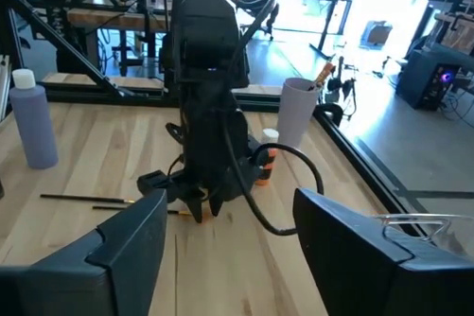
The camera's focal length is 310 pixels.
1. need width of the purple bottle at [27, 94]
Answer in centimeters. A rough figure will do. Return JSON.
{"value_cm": 5}
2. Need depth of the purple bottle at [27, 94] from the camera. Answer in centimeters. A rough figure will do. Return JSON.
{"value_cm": 45}
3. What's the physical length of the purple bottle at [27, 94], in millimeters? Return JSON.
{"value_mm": 166}
